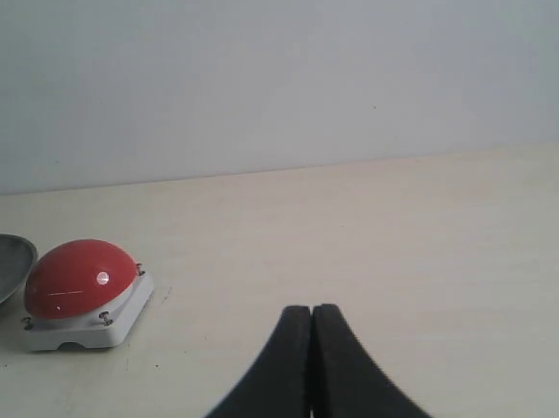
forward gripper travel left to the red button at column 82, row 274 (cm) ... 25
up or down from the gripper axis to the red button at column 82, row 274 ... down
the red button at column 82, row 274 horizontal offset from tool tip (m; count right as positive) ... -0.18
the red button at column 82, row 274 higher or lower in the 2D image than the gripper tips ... higher
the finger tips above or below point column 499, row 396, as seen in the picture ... above
